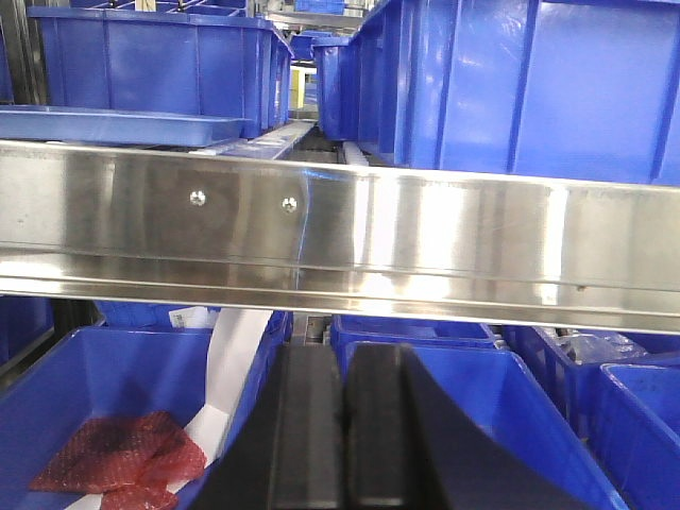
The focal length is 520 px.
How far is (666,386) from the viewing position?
0.868 meters

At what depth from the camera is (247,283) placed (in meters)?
0.352

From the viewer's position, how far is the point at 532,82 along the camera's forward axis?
41.6 cm

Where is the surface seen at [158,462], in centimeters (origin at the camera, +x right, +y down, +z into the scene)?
(-27.0, 34.1, 80.1)

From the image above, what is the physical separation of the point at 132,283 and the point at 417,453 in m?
0.307

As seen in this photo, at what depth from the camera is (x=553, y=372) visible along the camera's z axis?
91.6cm

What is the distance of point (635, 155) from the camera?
43.4 cm

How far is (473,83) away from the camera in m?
0.421

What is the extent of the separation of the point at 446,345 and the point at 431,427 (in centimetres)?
98.5

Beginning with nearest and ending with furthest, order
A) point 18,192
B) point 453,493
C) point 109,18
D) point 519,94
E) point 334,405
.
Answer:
1. point 453,493
2. point 334,405
3. point 18,192
4. point 519,94
5. point 109,18

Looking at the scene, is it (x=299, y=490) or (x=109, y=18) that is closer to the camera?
(x=299, y=490)

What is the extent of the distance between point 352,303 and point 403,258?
1.85 inches

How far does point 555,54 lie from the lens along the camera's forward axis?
41.0cm

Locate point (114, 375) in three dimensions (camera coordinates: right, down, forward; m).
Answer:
(-0.415, 0.258, 0.987)

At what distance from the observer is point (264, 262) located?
0.348 m

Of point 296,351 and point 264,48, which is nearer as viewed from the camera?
point 296,351

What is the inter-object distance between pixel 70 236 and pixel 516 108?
342mm

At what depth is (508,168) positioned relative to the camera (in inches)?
17.28

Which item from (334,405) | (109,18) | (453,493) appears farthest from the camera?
(109,18)

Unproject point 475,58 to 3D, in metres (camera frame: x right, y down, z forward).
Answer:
(0.108, -0.141, 0.415)

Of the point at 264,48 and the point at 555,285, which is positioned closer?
the point at 555,285

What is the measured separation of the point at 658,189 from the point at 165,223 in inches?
12.54
